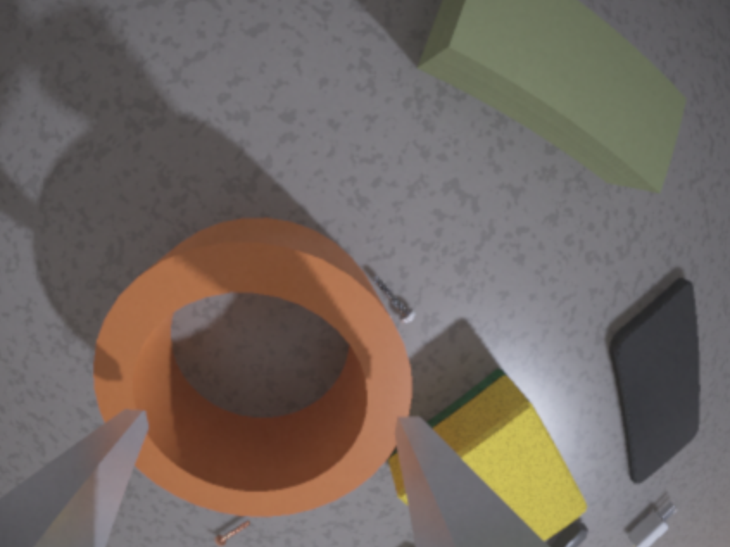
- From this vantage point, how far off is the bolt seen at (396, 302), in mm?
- About 166 millimeters from the camera.
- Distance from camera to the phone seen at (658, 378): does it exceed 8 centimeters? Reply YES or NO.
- YES
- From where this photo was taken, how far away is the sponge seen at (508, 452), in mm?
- The depth is 164 millimeters.
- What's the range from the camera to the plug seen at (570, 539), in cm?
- 23 centimeters from the camera.
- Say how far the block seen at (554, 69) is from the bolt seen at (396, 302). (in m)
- Estimated: 0.11 meters.
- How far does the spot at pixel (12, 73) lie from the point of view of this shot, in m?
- I'd say 0.12 meters.
